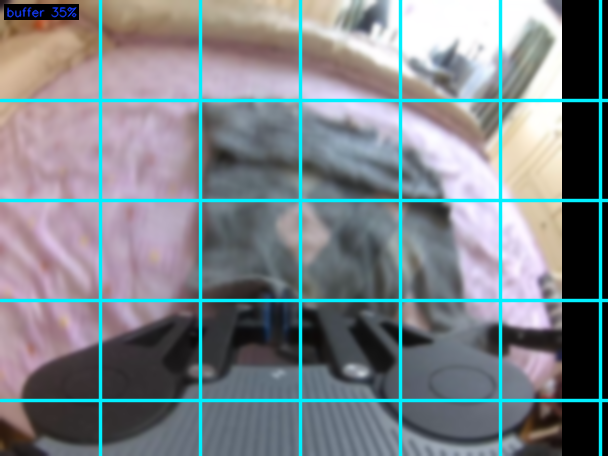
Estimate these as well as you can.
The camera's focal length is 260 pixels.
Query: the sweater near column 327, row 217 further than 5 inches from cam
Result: Yes.
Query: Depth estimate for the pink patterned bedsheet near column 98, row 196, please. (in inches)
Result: About 9.4 inches.
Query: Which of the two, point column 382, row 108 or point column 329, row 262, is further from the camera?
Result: Point column 382, row 108.
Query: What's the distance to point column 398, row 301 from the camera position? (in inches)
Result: About 10.6 inches.
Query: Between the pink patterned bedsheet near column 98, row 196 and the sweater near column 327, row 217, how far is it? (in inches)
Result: About 10.4 inches.
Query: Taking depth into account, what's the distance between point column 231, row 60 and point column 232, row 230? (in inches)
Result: About 20.6 inches.
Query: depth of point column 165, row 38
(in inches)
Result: About 21.0 inches.
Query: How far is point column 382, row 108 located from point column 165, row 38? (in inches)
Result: About 25.4 inches.
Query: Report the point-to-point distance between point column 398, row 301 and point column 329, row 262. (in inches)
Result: About 3.7 inches.
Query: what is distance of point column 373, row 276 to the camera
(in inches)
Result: About 10.9 inches.
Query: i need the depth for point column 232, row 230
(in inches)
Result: About 10.0 inches.
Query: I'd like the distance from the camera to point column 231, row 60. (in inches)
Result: About 21.3 inches.
